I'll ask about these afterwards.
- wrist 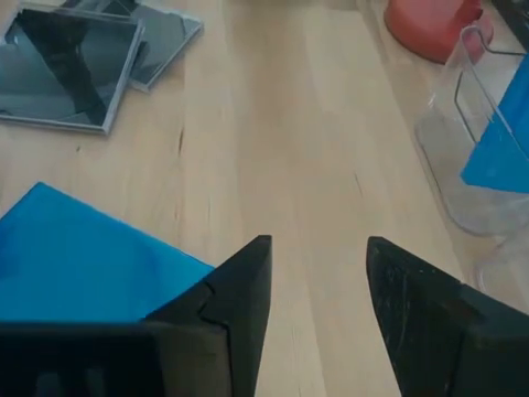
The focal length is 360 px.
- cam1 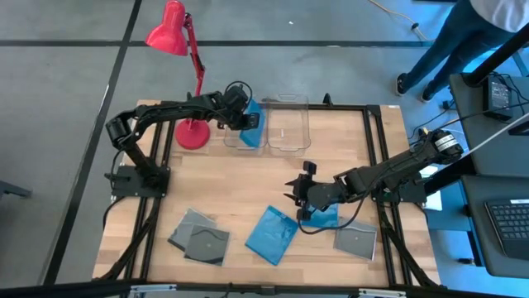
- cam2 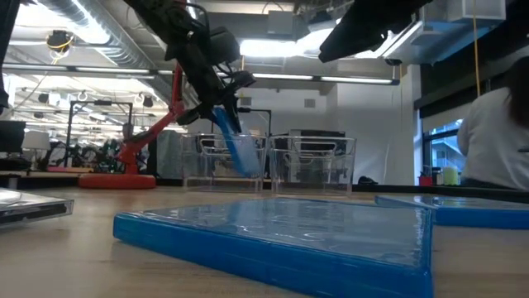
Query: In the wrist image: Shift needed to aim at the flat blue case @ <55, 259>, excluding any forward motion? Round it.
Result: left 0.18 m, down 0.08 m
